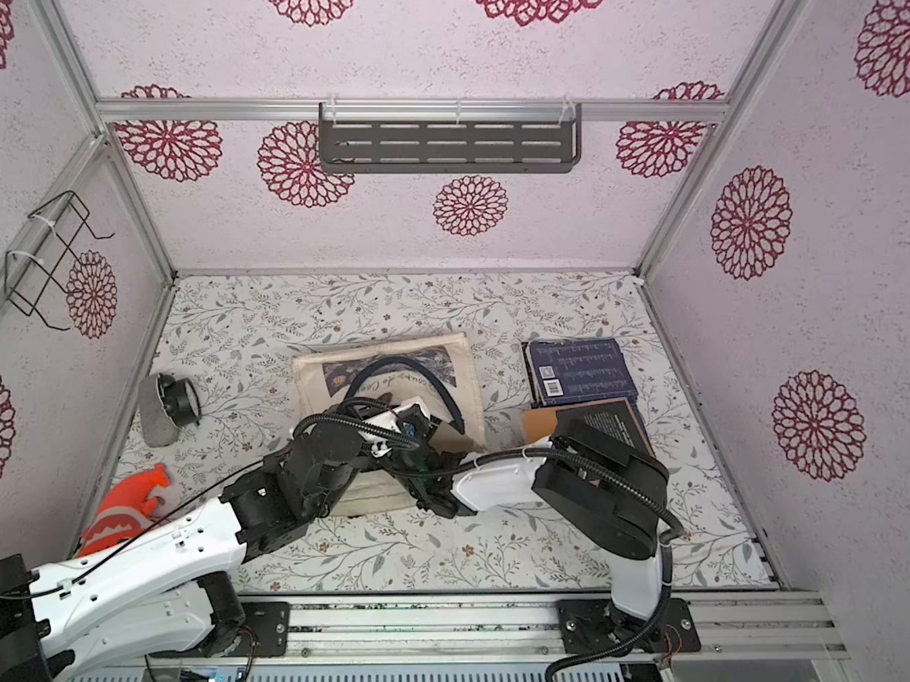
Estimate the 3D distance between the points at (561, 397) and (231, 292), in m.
0.772
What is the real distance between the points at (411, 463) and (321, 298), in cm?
57.2
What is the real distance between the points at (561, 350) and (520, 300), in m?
0.200
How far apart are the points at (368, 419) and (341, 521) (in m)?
0.317
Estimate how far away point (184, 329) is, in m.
1.130
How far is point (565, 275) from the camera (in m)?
1.238
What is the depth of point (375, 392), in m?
0.765
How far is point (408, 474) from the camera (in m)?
0.725
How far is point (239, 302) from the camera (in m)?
1.179
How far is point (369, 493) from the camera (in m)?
0.878
